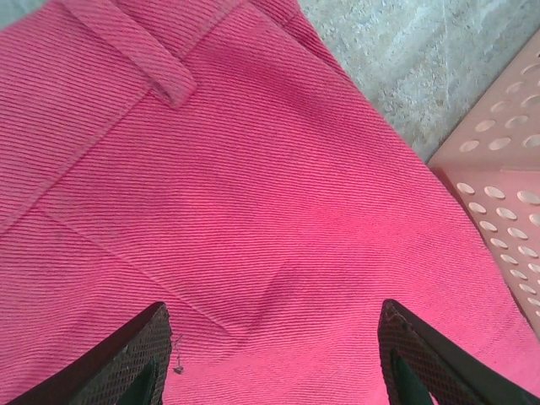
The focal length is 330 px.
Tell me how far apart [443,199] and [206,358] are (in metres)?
0.146

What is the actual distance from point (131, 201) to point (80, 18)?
0.068 meters

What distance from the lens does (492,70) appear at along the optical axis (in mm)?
198

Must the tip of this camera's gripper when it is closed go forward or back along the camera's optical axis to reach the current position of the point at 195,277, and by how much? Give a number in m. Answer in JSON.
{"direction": "forward", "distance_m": 0.049}

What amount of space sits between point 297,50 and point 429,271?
144mm

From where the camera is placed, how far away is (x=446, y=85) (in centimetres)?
18.6

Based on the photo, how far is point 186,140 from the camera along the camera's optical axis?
13.6 cm

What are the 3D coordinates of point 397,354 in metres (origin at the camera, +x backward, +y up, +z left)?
(-0.081, -0.037, -0.032)

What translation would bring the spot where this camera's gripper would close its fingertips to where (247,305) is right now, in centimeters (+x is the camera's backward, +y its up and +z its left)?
(-5.9, -1.3, 1.2)

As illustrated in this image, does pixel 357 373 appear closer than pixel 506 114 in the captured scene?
No

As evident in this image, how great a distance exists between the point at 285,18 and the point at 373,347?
0.175m

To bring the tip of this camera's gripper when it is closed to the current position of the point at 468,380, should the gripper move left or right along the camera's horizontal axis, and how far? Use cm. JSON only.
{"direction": "right", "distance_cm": 3.2}

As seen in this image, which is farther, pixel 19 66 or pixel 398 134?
pixel 398 134

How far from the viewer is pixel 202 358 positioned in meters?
0.148

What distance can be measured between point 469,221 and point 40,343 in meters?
0.217

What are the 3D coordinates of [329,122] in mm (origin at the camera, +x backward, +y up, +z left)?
(-154, 39, -28)

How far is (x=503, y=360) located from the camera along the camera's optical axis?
0.233 meters

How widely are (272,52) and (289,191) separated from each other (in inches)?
2.40

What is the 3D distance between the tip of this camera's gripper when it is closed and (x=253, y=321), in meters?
0.063

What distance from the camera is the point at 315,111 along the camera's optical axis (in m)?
0.151

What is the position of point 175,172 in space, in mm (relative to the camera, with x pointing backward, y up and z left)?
(-136, 14, 39)

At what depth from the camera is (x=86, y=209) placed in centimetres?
12.7

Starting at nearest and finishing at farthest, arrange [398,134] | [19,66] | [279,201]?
[19,66], [279,201], [398,134]

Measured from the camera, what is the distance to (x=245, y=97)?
0.467 feet

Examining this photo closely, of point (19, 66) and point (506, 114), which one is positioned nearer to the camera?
point (19, 66)

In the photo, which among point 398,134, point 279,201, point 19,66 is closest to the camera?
point 19,66

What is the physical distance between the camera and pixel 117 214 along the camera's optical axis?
5.16 inches
